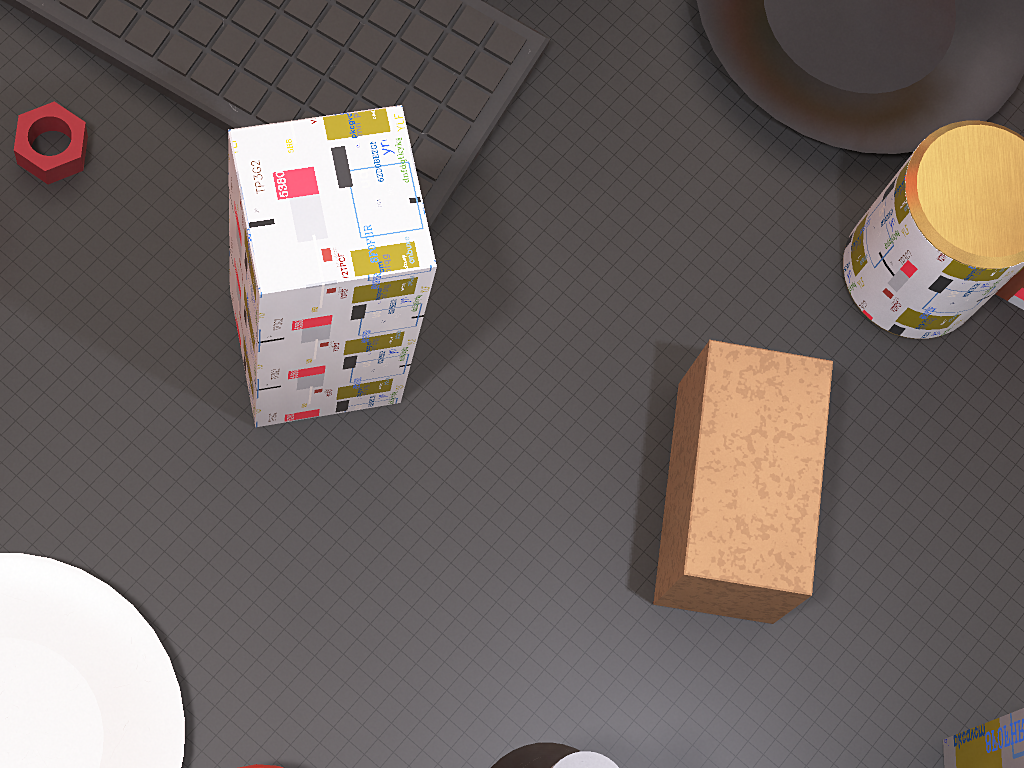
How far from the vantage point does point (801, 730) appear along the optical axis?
0.96 metres

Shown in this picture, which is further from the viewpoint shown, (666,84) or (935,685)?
(666,84)

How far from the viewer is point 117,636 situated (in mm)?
915

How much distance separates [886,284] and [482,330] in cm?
19.8

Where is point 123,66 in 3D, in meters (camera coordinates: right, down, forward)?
(-0.193, -0.158, 1.004)

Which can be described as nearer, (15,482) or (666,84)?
(15,482)

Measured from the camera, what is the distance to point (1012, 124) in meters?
1.07

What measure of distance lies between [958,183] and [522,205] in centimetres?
21.9

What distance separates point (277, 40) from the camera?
3.313 feet

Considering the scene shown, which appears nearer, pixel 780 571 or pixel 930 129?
pixel 780 571

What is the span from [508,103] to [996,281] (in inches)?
10.18

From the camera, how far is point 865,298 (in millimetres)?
1009

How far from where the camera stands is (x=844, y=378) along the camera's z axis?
3.325ft

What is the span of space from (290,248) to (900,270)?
12.60 inches

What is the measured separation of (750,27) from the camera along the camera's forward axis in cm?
105.5

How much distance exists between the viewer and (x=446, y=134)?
1.01 metres

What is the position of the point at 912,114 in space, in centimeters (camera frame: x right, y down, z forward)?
(20.8, -14.0, 105.0)
